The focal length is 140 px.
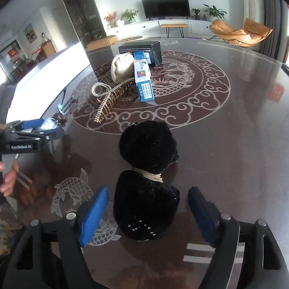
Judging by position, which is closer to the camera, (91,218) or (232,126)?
(91,218)

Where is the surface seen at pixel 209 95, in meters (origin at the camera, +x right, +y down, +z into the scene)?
(0.108, -0.084, 0.201)

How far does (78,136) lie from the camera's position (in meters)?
0.21

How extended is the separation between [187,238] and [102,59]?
535 mm

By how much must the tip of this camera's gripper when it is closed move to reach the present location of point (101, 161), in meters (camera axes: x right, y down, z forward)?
(-0.059, -0.022, 0.042)

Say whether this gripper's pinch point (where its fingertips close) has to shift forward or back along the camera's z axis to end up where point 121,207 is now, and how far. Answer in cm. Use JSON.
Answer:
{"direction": "back", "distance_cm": 2.4}

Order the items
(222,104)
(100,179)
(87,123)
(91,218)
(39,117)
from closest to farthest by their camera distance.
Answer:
1. (91,218)
2. (100,179)
3. (222,104)
4. (87,123)
5. (39,117)

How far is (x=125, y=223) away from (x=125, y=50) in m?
0.35

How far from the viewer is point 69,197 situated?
0.15 meters

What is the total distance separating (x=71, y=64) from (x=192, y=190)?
460mm

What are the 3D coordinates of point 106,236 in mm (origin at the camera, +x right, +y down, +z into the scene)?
(-41, 96, 116)

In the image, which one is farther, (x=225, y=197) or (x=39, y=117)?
(x=39, y=117)

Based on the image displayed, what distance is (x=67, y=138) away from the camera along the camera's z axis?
21.0 centimetres

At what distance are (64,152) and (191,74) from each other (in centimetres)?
27.9

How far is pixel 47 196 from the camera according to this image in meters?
0.15

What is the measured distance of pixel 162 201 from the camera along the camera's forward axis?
0.327ft

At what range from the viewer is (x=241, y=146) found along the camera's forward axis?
0.14 m

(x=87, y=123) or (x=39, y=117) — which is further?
(x=39, y=117)

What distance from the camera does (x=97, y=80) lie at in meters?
0.31

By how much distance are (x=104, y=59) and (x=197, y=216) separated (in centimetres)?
51.5

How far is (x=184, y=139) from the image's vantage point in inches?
6.41

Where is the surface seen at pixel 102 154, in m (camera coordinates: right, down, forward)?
(-0.056, 0.012, 0.176)

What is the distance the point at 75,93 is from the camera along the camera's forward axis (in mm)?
298

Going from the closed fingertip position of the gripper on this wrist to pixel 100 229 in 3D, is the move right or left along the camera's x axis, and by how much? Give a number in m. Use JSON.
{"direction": "left", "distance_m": 0.051}

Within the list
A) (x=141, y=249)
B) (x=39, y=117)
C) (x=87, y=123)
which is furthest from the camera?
(x=39, y=117)

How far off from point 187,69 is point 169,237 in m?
0.31

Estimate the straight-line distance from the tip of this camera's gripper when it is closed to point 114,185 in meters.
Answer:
0.04
